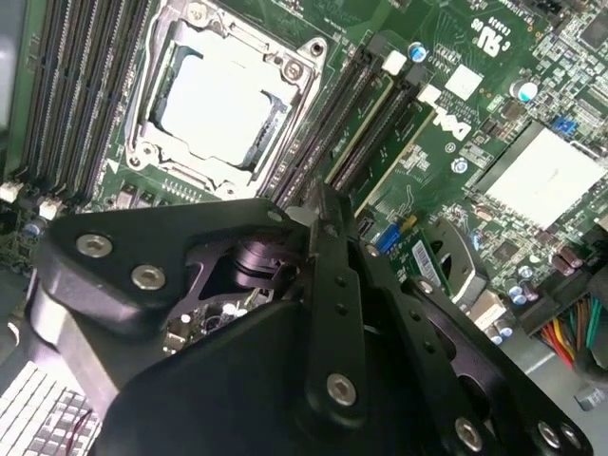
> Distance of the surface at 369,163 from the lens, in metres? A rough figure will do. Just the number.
0.18
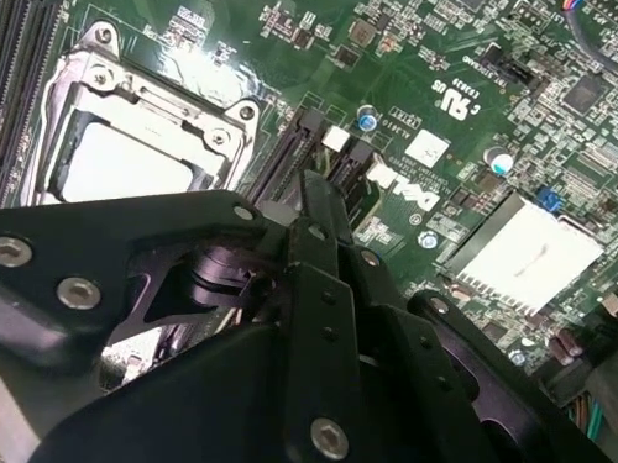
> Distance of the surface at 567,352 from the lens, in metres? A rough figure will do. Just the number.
0.24
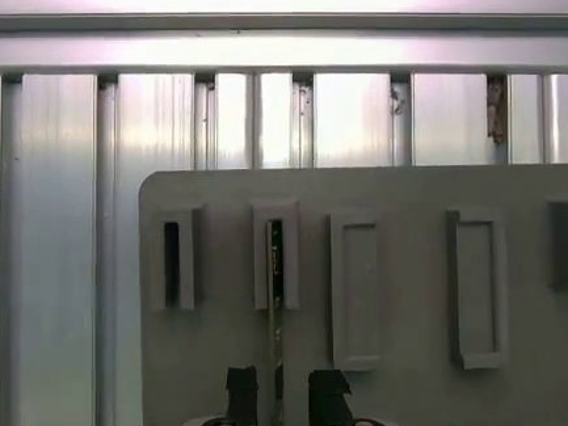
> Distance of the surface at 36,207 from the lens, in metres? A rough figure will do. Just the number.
0.21
